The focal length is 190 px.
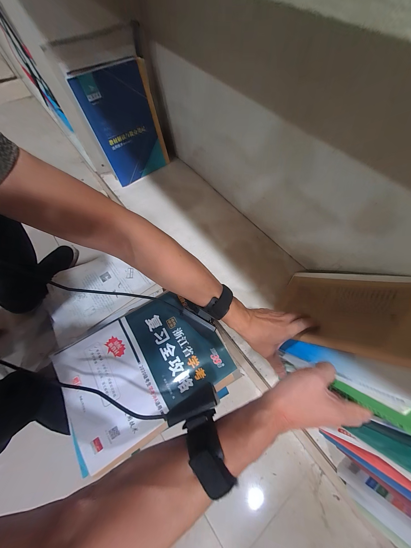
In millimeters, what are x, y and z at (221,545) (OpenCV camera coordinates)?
(34, 589, 404)

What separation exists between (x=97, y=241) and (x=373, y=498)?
0.573 meters

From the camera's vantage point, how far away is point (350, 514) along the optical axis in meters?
0.422

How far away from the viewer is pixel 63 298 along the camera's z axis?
1.865 feet

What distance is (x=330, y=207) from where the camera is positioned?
400 millimetres

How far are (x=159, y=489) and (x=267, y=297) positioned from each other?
418 millimetres

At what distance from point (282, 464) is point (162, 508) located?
0.447 metres

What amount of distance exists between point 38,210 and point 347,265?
563 mm

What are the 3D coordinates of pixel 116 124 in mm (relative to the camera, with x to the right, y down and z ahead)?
(-277, -467, 582)

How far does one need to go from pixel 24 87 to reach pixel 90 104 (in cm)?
127.7

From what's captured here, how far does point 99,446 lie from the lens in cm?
31.2

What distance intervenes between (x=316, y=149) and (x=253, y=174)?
0.185 metres

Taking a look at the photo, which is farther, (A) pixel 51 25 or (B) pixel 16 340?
(B) pixel 16 340

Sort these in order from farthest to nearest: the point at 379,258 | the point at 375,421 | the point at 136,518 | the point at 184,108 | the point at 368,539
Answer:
the point at 184,108 > the point at 368,539 > the point at 379,258 > the point at 375,421 > the point at 136,518

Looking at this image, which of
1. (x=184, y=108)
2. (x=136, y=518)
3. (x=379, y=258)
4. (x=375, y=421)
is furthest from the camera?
(x=184, y=108)

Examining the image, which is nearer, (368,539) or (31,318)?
(368,539)

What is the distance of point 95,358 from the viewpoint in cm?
36.2

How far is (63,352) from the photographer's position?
1.187ft

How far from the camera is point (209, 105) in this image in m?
0.490

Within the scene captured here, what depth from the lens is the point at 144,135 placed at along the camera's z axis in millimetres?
647

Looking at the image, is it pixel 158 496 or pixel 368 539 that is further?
pixel 368 539

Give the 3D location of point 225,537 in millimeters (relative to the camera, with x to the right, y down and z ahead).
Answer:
(45, 579, 409)

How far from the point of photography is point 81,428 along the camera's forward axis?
31.8cm
